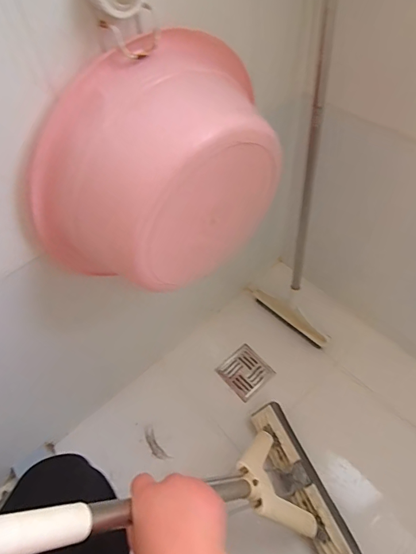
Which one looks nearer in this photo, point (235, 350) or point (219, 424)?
point (219, 424)

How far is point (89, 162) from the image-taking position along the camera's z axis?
0.383 metres

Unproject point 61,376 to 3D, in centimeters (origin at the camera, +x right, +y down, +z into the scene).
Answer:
(-28.0, 18.9, 70.9)

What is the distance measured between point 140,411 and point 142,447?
0.078 metres

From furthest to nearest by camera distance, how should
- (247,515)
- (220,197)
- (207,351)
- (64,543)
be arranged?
(207,351) > (247,515) > (220,197) > (64,543)

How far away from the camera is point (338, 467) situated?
773mm

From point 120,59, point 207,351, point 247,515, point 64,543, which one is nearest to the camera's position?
point 64,543

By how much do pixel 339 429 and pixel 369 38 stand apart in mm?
833

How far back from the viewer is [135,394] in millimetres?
885

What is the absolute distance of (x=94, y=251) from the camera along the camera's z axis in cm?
46.8

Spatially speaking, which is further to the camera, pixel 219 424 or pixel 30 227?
pixel 219 424

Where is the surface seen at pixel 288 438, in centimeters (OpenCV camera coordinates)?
(15.7, 31.6, 74.7)

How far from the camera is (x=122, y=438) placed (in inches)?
32.65

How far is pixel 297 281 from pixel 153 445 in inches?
19.10

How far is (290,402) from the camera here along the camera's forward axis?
2.831 feet

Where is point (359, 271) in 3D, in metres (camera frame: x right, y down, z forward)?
(0.355, -0.013, 0.883)

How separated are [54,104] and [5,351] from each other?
0.404m

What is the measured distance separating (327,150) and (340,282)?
0.322m

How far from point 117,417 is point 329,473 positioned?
464 mm

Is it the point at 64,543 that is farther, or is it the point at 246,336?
the point at 246,336

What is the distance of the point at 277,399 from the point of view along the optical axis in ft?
2.855

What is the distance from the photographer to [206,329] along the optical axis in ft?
3.178

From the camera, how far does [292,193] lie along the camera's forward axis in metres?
0.865
